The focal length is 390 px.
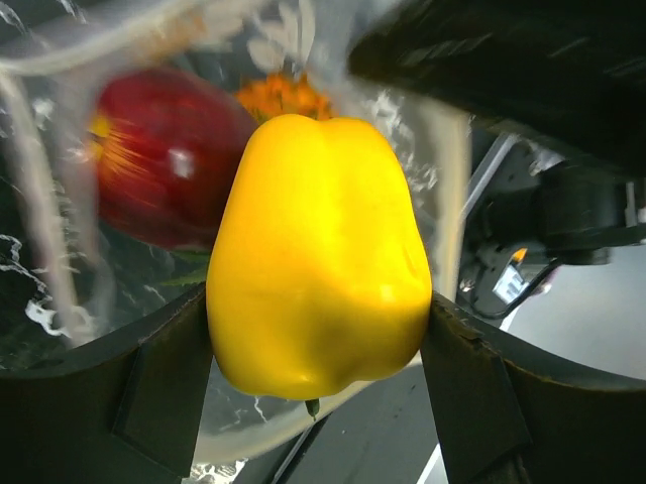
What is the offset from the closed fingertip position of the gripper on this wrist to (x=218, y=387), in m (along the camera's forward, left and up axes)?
(0.167, 0.084, -0.096)

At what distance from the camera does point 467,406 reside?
0.10 meters

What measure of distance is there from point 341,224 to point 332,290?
0.062 ft

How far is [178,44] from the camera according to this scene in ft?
1.05

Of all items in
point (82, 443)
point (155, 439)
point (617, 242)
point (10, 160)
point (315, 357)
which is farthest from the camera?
point (617, 242)

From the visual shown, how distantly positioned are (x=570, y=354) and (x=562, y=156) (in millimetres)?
466

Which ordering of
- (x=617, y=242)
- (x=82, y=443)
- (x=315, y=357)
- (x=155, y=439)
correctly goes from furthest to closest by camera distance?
(x=617, y=242), (x=315, y=357), (x=155, y=439), (x=82, y=443)

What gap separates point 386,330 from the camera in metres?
0.11

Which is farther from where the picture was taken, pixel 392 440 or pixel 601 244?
pixel 392 440

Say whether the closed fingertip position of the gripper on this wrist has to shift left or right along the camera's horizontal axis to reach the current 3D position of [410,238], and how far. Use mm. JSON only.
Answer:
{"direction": "right", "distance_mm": 27}

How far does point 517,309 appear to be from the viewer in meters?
0.45

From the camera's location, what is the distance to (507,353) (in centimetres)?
8.4

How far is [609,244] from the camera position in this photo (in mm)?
303

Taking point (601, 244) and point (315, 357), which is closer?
point (315, 357)

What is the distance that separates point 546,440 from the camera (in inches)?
2.50

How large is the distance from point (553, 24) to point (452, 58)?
2.4 cm

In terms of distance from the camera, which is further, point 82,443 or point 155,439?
point 155,439

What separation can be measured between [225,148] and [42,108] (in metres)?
0.22

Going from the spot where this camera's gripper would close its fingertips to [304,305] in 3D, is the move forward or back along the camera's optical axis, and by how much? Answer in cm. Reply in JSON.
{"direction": "back", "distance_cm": 4.4}

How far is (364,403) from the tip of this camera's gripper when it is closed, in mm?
254

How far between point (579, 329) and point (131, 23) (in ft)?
1.89

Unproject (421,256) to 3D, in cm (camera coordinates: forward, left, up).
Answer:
(11.7, -2.9, -0.3)

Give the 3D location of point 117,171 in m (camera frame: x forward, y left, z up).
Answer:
(0.138, 0.073, 0.026)

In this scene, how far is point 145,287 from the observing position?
300 mm

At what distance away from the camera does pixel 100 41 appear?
0.975 ft

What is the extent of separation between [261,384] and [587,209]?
1.020 feet

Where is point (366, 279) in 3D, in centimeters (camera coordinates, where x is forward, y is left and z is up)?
(10.6, -1.1, -0.9)
